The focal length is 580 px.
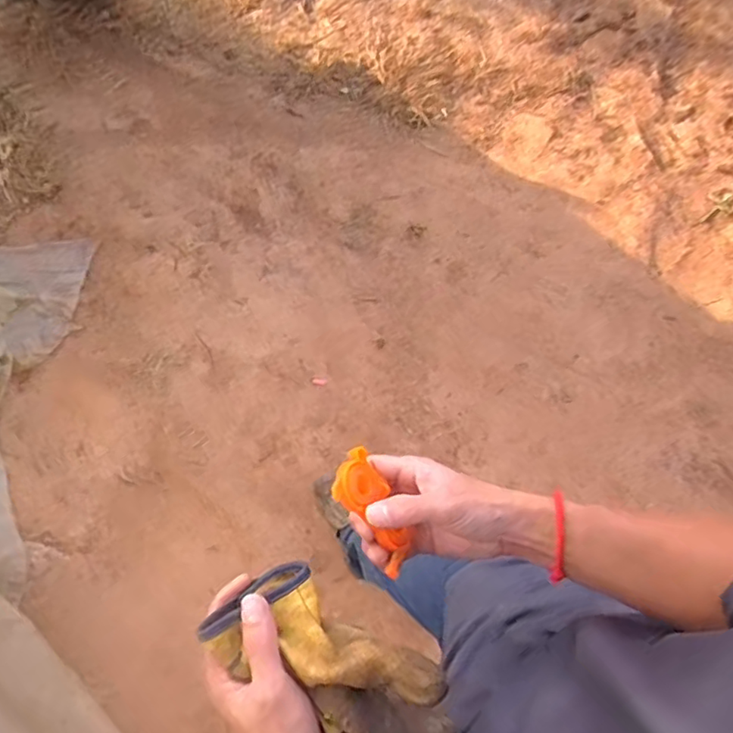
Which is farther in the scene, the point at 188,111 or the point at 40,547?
the point at 188,111

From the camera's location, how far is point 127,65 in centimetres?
194.8

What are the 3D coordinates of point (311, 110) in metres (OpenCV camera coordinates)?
(-0.186, -0.862, 1.912)

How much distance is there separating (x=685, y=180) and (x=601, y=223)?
1.146 feet

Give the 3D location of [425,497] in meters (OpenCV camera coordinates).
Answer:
(0.041, 0.092, 0.413)

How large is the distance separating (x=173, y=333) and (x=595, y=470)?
1.169 metres

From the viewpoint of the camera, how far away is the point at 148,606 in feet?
4.253

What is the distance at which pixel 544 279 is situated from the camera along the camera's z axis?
5.484 ft

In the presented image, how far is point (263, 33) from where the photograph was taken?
211.2 centimetres

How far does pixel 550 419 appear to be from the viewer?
4.977 ft

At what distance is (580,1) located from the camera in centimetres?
233.8

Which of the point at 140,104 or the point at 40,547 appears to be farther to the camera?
the point at 140,104

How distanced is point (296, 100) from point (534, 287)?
1030 millimetres

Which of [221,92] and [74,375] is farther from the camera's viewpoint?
[221,92]

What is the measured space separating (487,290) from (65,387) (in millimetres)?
1182

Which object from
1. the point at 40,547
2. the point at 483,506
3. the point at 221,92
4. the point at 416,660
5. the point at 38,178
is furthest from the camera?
the point at 221,92

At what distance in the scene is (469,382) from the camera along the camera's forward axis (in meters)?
1.538

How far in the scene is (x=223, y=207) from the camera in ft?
5.766

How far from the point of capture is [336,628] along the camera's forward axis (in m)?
0.397

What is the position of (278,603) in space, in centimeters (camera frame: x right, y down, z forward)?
(-6.1, 16.3, 40.1)

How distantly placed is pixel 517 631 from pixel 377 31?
86.09 inches

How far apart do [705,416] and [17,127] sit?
7.343 feet

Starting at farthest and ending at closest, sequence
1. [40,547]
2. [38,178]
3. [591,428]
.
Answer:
[38,178], [591,428], [40,547]
